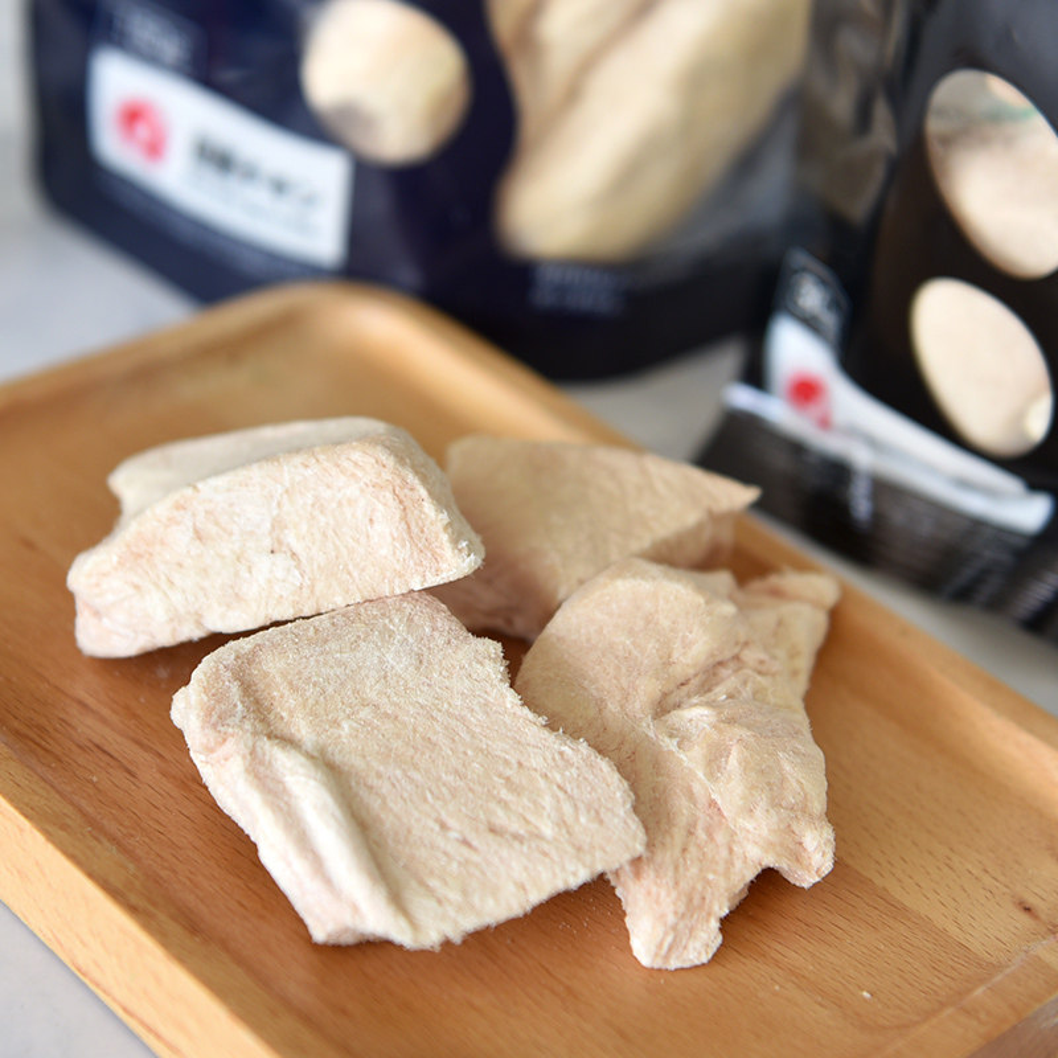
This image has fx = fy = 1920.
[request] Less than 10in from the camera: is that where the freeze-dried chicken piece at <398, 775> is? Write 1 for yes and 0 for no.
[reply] 1
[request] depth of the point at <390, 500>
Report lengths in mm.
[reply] 227mm
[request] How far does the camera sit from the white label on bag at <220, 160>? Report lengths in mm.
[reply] 307mm
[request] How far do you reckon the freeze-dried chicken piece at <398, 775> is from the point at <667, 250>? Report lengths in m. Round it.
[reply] 0.13m
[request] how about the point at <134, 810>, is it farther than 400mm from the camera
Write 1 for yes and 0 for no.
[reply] 0
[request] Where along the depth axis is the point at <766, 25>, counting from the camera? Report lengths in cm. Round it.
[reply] 29cm
